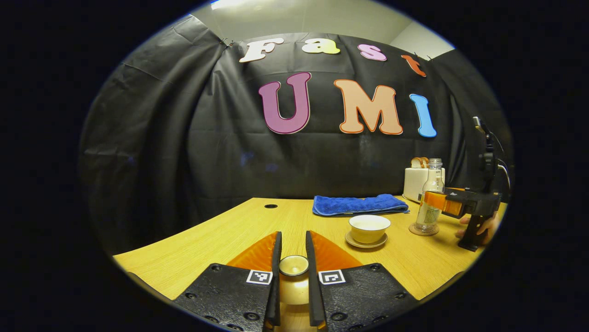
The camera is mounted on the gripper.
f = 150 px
(1) ok so pixel (406, 227) and pixel (313, 195), which one is further away from the camera in this shot
A) pixel (313, 195)
B) pixel (406, 227)
Solution: A
(2) Looking at this photo, would you say pixel (322, 163) is nearer to the camera than pixel (372, 216)?
A) No
B) Yes
Solution: A
(3) What depth would a depth sensor at the camera report for pixel (204, 254)?
A) 18.7 cm
B) 13.0 cm
Solution: A
(4) Between pixel (204, 254) and pixel (406, 227), what's the distance?
A) 46.1 cm
B) 84.4 cm
C) 13.7 cm
D) 25.1 cm
Solution: A
(5) Find the real distance, not the image one, between pixel (399, 99) and pixel (257, 111).
A) 36.6 cm
B) 73.5 cm
Solution: B
(6) Let me know the depth of pixel (257, 111).
A) 38.8 cm
B) 66.0 cm
Solution: B
(7) camera to pixel (399, 99) distance pls
A) 108.3 cm
B) 53.1 cm
Solution: B
